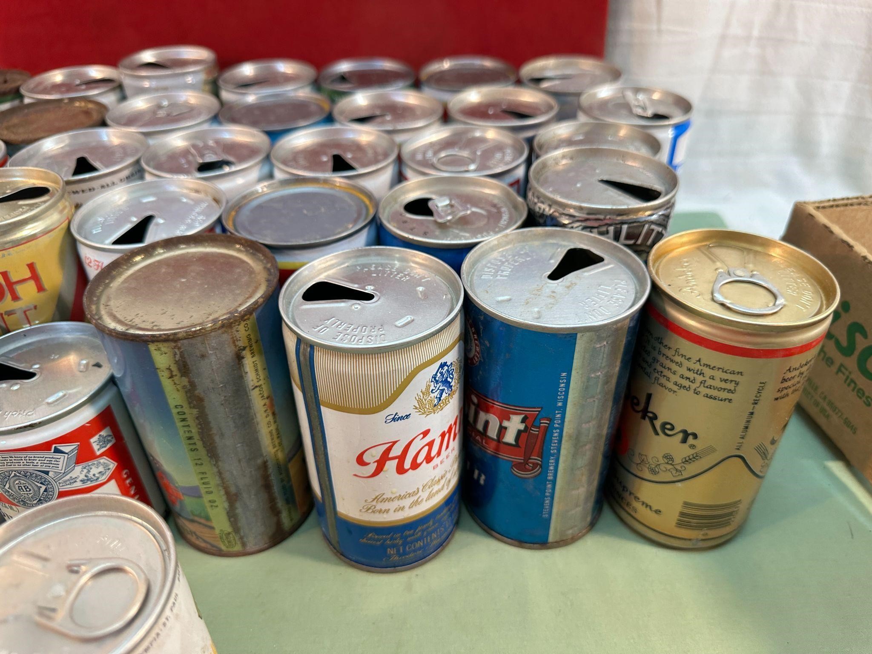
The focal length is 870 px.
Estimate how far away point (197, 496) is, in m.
0.364
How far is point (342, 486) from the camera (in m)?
0.354
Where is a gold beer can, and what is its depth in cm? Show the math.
Pixel: (714, 381)
Opposite edges: (662, 543), (761, 237)
Span in the image = √((761 − 662)² + (543 − 237)²) = 322 px
Physical span ≈ 13.0 cm
Depth = focal length × physical span ÷ span in the image = 870 × 13.0 ÷ 322 = 35.1 cm
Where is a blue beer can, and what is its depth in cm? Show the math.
Pixel: (545, 379)
Opposite edges: (527, 547), (560, 230)
Span in the image = √((560 − 527)² + (547 − 230)²) = 319 px
Physical span ≈ 12.8 cm
Depth = focal length × physical span ÷ span in the image = 870 × 12.8 ÷ 319 = 34.9 cm
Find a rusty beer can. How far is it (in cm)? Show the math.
Pixel: (207, 385)
Opposite edges: (163, 242), (257, 550)
Span in the image = √((257 − 163)² + (550 − 242)²) = 322 px
Physical span ≈ 12.8 cm
Depth = focal length × physical span ÷ span in the image = 870 × 12.8 ÷ 322 = 34.6 cm
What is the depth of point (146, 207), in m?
0.393
